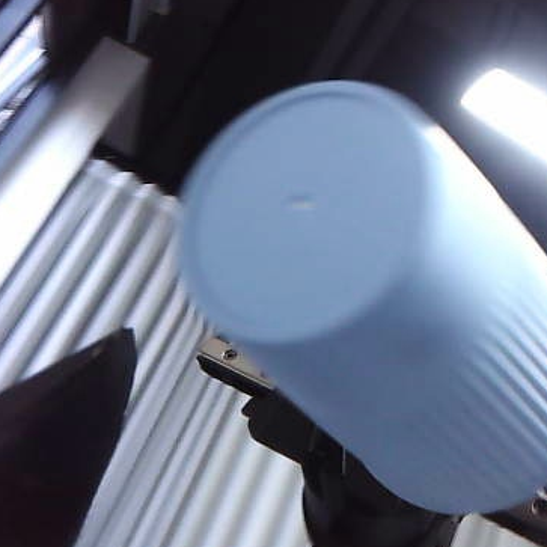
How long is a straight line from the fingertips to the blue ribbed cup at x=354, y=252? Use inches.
0.9in

